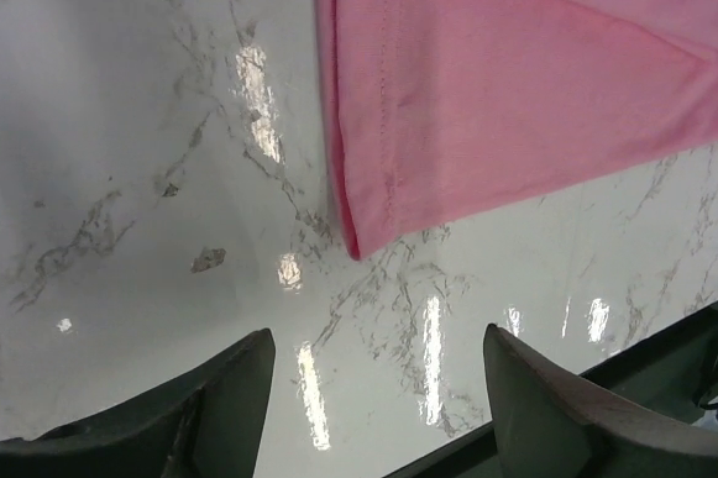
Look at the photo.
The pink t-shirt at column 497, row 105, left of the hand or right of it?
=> right
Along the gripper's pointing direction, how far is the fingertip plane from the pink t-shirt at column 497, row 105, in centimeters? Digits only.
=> 8.2
